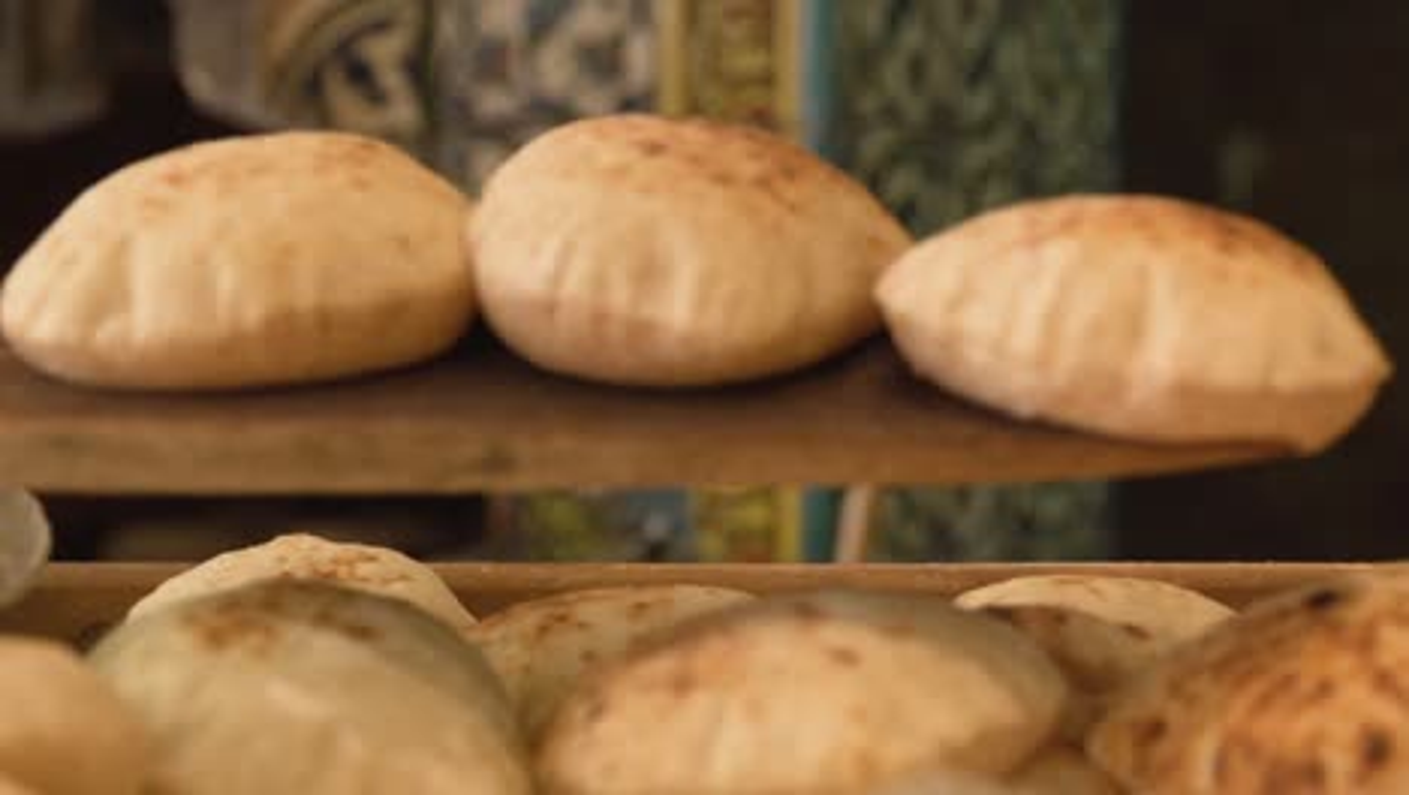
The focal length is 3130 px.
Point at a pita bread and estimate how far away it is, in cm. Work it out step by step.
Location: (1136, 323)
Opposite edges: (883, 281), (1389, 365)
Size in the image = √((1389 − 883)² + (365 − 281)²) = 513 px
Actual size ≈ 15.5 cm
Depth = focal length × actual size ÷ size in the image = 3130 × 15.5 ÷ 513 = 94.6 cm
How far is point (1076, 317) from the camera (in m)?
0.939
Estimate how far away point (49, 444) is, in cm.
92.5
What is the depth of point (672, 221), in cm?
97.3
